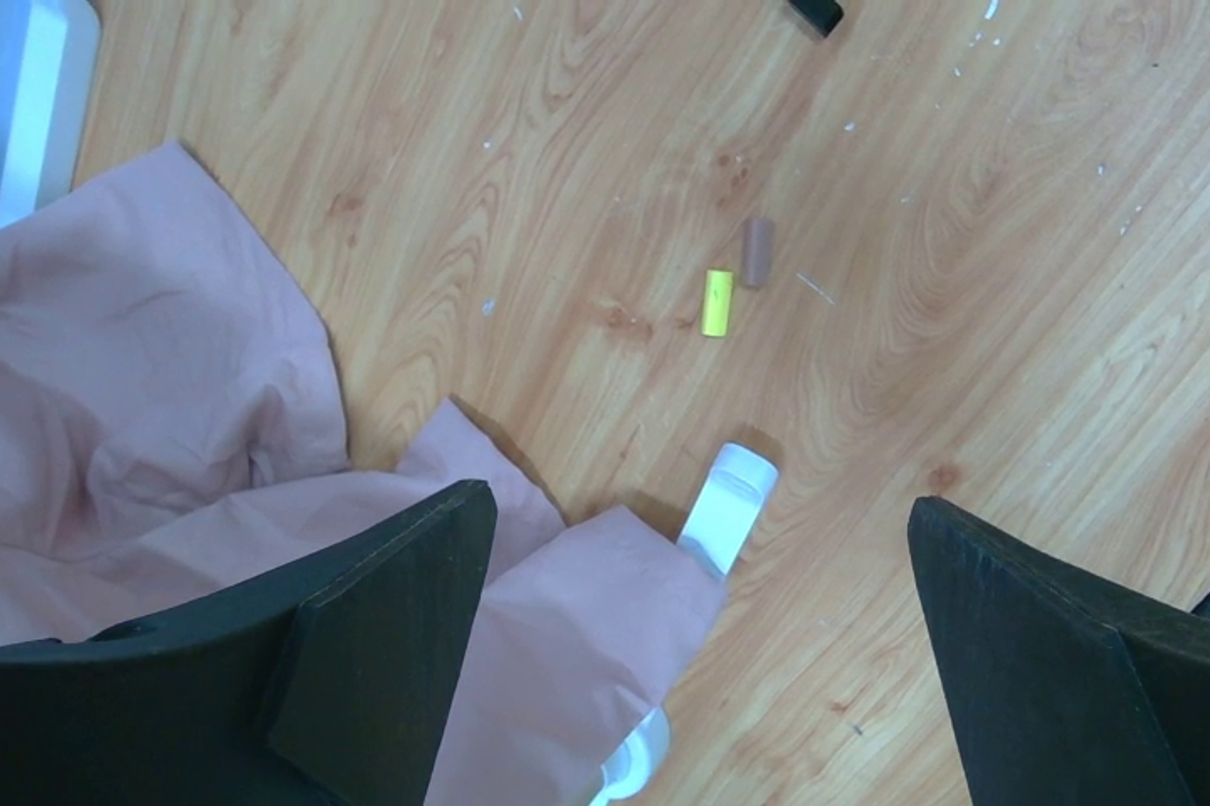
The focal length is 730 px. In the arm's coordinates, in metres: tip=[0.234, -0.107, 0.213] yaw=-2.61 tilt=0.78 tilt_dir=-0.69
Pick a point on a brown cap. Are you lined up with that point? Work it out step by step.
Brown cap: at (758, 227)
Spot straight below the gripper: (844, 390)
Gap right in the image ≈ -0.040 m
Gap up in the image ≈ 0.074 m
Image right, in the arm's axes = (cos(yaw), sin(yaw)) = (cos(-2.61), sin(-2.61)) = (-0.862, -0.507)
Image up, in the arm's axes = (-sin(yaw), cos(yaw)) = (0.507, -0.862)
Move = gap right · image right + gap up · image up = -0.040 · (-0.862, -0.507) + 0.074 · (0.507, -0.862) = (0.072, -0.044) m
Target = tip + move = (0.234, -0.107) + (0.072, -0.044) = (0.306, -0.151) m
Length of the move = √(0.072² + (-0.044)²) = 0.084 m
Lined up (within 0.02 m)? 0.084 ≥ 0.02, so no
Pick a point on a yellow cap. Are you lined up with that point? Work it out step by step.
Yellow cap: at (720, 277)
Spot straight below the gripper: (844, 390)
Gap right in the image ≈ -0.058 m
Gap up in the image ≈ 0.051 m
Image right, in the arm's axes = (cos(yaw), sin(yaw)) = (cos(-2.61), sin(-2.61)) = (-0.862, -0.507)
Image up, in the arm's axes = (-sin(yaw), cos(yaw)) = (0.507, -0.862)
Move = gap right · image right + gap up · image up = -0.058 · (-0.862, -0.507) + 0.051 · (0.507, -0.862) = (0.076, -0.015) m
Target = tip + move = (0.234, -0.107) + (0.076, -0.015) = (0.310, -0.122) m
Length of the move = √(0.076² + (-0.015)²) = 0.077 m
Lined up (within 0.02 m)? 0.077 ≥ 0.02, so no
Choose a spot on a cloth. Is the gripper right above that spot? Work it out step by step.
Cloth: at (165, 479)
Spot straight below the gripper: (844, 390)
Gap right in the image ≈ -0.373 m
Gap up in the image ≈ -0.065 m
Image right, in the arm's axes = (cos(yaw), sin(yaw)) = (cos(-2.61), sin(-2.61)) = (-0.862, -0.507)
Image up, in the arm's axes = (-sin(yaw), cos(yaw)) = (0.507, -0.862)
Move = gap right · image right + gap up · image up = -0.373 · (-0.862, -0.507) + (-0.065) · (0.507, -0.862) = (0.289, 0.245) m
Target = tip + move = (0.234, -0.107) + (0.289, 0.245) = (0.523, 0.138) m
Length of the move = √(0.289² + 0.245²) = 0.379 m
Lined up (within 0.02 m)? 0.379 ≥ 0.02, so no
